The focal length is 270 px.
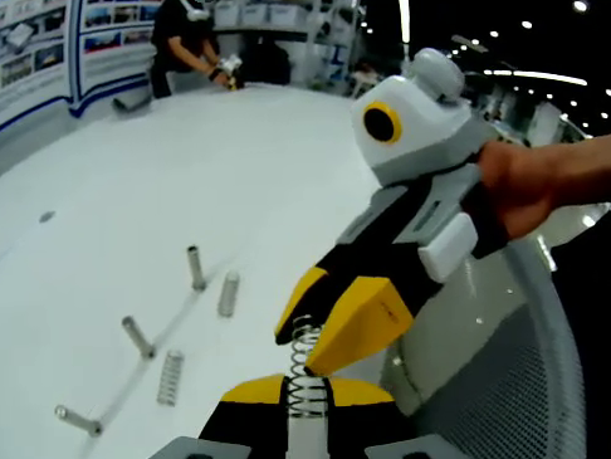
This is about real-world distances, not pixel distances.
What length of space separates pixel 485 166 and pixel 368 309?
0.392ft

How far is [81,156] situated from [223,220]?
558 millimetres

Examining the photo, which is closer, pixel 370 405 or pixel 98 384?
pixel 370 405

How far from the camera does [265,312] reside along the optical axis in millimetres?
274

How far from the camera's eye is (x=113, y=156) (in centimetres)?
53.4

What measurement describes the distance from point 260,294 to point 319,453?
0.595 ft

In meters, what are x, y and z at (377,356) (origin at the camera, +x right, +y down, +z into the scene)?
(0.077, 0.131, 0.249)

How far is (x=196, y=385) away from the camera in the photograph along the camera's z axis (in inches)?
7.71

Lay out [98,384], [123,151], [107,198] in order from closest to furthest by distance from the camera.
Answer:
[98,384] < [107,198] < [123,151]

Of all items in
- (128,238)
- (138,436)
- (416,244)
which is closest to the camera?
(416,244)

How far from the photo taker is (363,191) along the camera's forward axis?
1.736 ft

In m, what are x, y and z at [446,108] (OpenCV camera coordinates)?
(0.083, -0.072, 0.130)

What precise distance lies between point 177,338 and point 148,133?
68.6 centimetres

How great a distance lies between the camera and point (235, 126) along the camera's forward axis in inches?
30.00

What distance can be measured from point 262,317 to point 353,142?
65.8cm

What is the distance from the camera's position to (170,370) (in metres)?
0.200

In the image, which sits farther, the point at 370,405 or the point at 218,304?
the point at 218,304

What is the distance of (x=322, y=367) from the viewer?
108mm

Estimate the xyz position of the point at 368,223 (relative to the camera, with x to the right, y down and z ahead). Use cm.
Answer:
(3.9, -0.4, 16.1)

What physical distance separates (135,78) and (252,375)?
2686 mm

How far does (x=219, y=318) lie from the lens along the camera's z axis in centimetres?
25.8

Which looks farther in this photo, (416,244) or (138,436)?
(138,436)

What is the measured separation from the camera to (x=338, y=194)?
50.3cm
